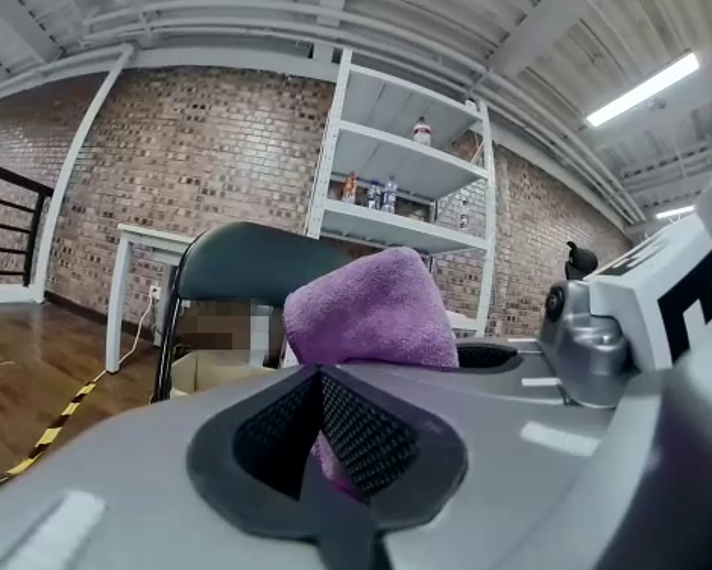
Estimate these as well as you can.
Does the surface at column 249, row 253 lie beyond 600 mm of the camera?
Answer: no
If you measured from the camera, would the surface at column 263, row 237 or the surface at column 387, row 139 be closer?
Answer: The surface at column 263, row 237 is nearer the lens.
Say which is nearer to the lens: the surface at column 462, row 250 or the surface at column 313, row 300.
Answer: That would be the surface at column 313, row 300.
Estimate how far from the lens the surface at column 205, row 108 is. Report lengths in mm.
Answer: It's 1250 mm away.
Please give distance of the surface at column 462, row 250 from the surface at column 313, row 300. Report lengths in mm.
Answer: 1414 mm
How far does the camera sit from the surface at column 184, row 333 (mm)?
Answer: About 1290 mm.
